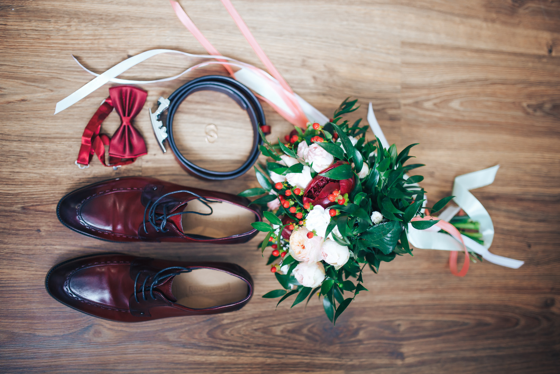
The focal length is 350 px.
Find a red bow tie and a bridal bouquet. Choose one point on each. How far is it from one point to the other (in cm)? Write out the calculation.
Red bow tie: at (122, 134), depth ≈ 52.6 cm
Bridal bouquet: at (334, 210), depth ≈ 38.9 cm
Gap across the image ≈ 31.6 cm
Depth gap = 52.6 - 38.9 = 13.7 cm
Distance = sqrt(gap across the image^2 + depth gap^2) = sqrt(31.6^2 + 13.7^2) = 34.4 cm
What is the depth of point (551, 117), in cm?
65.7
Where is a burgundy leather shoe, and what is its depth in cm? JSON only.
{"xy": [147, 287], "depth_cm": 50.4}
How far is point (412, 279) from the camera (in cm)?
61.3
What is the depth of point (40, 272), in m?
0.54
